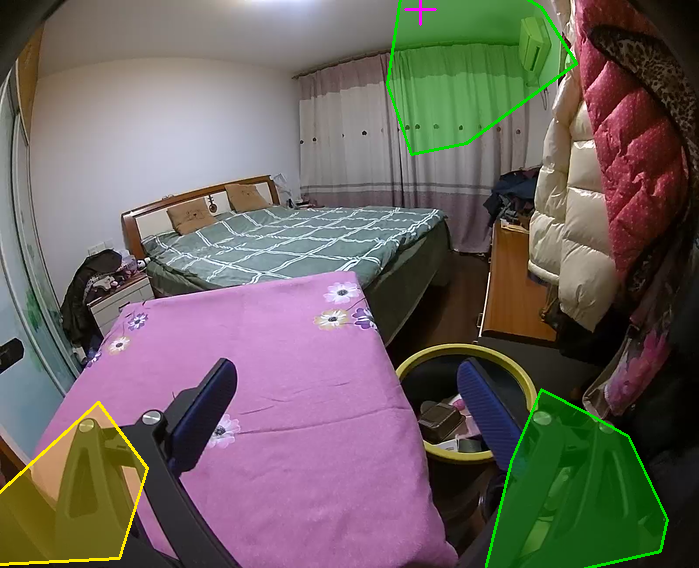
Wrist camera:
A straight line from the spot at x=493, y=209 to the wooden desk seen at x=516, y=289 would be 1.54 meters long.
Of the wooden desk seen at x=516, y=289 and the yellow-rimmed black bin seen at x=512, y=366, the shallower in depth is the yellow-rimmed black bin.
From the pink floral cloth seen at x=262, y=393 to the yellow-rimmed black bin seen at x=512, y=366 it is 0.40 meters.
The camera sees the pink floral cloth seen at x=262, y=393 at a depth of 0.33 meters.
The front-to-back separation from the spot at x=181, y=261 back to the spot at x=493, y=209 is 0.44 meters.
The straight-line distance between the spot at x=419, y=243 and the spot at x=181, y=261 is 1.62 meters.
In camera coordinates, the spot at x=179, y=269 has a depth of 1.51 meters.
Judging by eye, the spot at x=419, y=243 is 1.61 meters from the camera.
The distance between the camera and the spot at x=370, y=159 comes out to 3.09 meters.
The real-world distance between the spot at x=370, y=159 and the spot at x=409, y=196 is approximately 0.68 meters.
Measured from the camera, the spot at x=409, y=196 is 3.02 meters away.
